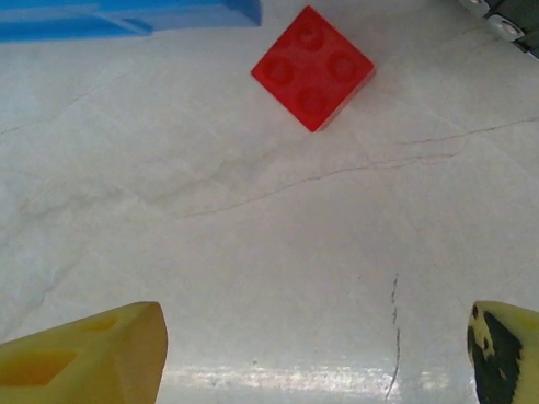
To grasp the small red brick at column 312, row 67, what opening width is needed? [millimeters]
Around 33 mm
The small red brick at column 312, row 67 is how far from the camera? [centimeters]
Around 14.7 cm
